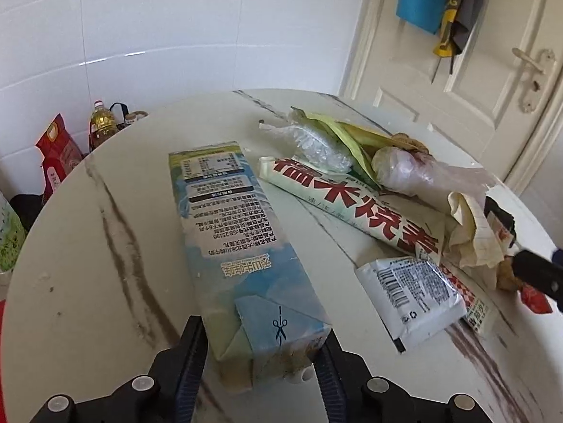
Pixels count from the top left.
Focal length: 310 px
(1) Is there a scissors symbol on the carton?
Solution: Yes, there is a scissors symbol on the end of the carton.
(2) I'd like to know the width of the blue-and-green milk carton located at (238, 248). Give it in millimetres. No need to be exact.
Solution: roughly 39 mm
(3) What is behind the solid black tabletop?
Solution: The tabletop is white with dark veins; a tiled wall and a door are behind it
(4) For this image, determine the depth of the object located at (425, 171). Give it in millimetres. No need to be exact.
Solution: roughly 199 mm
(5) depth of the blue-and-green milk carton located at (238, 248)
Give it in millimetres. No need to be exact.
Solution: roughly 114 mm
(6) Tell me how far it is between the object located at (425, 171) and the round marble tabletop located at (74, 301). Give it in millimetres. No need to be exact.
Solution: roughly 250 mm
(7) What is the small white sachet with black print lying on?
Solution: The marbled tabletop
